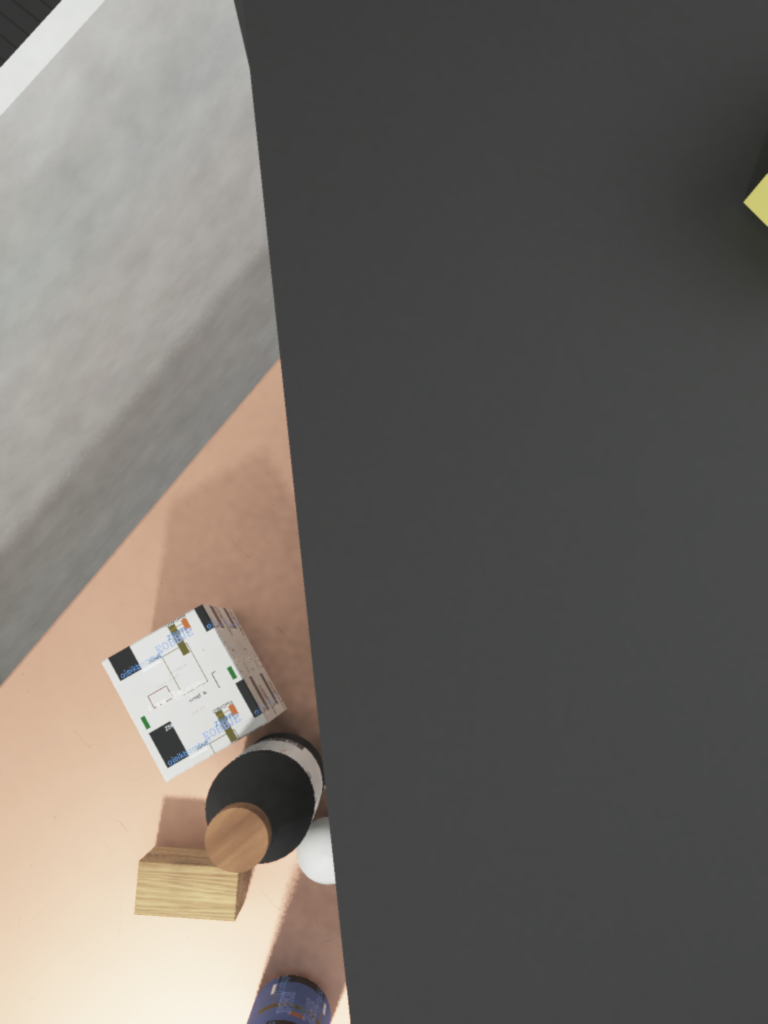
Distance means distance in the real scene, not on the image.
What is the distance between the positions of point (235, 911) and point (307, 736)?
0.402ft

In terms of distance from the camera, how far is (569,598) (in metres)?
0.193

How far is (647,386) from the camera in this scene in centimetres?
19.7

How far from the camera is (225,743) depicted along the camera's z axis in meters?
0.618

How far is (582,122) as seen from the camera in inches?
8.00

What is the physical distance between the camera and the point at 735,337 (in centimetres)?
19.8

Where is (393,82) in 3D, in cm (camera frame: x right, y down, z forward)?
(0.2, -8.1, 20.4)

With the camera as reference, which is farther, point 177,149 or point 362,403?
point 177,149

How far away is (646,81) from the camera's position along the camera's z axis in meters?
0.204

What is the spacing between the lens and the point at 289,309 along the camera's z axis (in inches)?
7.83

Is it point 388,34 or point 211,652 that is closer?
point 388,34

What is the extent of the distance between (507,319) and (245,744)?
588mm

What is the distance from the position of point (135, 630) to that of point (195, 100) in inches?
16.11

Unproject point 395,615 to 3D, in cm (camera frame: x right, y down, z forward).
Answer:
(0.2, 1.9, 19.2)

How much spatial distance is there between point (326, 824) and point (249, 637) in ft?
0.451

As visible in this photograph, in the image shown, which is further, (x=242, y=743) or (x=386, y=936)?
(x=242, y=743)

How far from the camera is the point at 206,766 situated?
739mm
